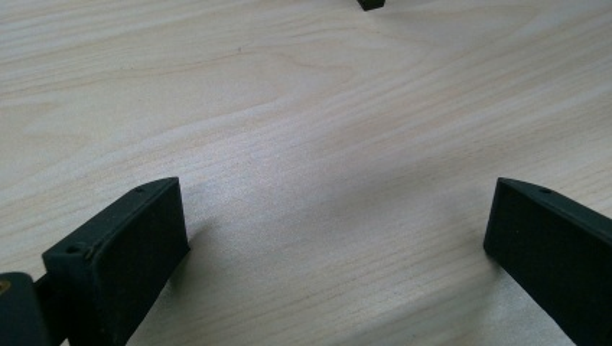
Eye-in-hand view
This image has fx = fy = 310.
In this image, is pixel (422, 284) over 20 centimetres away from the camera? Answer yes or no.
No.

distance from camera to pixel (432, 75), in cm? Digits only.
12.8

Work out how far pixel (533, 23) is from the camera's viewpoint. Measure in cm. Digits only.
14.1

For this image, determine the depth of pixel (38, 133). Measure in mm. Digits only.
119

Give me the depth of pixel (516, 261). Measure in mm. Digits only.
75

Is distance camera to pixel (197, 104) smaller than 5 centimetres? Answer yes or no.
No.

